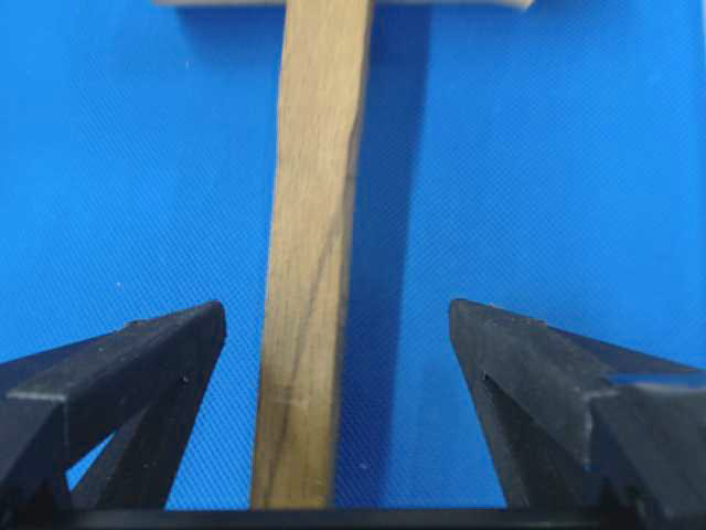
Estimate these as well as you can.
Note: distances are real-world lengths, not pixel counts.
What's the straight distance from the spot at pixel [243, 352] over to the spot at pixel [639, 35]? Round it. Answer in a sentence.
A string stretched from the spot at pixel [243, 352] to the spot at pixel [639, 35] would measure 15 cm.
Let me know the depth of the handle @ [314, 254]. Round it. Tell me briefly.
The handle @ [314, 254] is at a depth of 18 cm.
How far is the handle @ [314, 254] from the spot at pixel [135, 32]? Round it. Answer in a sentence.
The real-world distance between the handle @ [314, 254] and the spot at pixel [135, 32] is approximately 11 cm.
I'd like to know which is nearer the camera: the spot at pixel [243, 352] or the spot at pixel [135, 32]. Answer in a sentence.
In the depth comparison of the spot at pixel [243, 352] and the spot at pixel [135, 32], the closer one is the spot at pixel [243, 352].
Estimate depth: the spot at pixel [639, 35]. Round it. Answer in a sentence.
From where the picture was taken, the spot at pixel [639, 35] is about 21 cm away.
